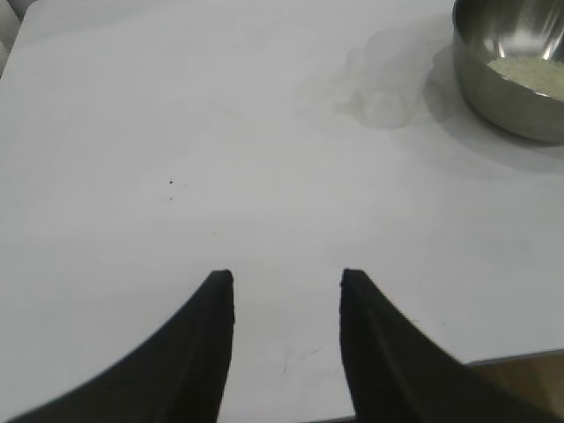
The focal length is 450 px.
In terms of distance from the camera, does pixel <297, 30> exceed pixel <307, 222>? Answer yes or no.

Yes.

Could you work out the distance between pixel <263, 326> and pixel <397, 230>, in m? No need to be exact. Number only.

0.15

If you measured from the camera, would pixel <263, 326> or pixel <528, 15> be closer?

pixel <263, 326>

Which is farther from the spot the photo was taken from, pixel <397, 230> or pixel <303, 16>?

pixel <303, 16>

